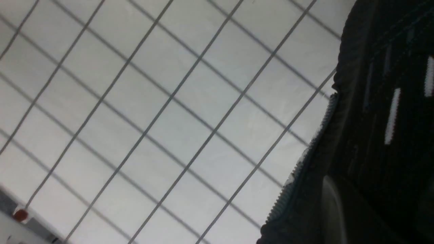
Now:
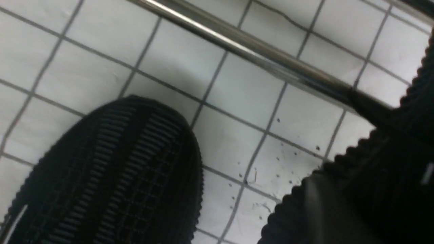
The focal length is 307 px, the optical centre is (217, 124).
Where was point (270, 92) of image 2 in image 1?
out of view
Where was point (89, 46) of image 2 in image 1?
out of view
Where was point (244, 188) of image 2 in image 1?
out of view
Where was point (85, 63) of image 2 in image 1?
out of view
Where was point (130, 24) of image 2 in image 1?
out of view
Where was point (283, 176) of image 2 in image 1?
out of view
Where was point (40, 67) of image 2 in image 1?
out of view
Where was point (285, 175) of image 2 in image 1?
out of view
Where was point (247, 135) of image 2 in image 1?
out of view
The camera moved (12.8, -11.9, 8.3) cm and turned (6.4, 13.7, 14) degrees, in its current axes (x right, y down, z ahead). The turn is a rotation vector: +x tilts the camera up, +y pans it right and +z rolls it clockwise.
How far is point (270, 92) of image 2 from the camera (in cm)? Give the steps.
Same point in image 1: out of view, so can't triangulate
Depth ~ 21.0 cm
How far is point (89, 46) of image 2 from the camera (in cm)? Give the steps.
Same point in image 1: out of view, so can't triangulate
Depth ~ 19.5 cm
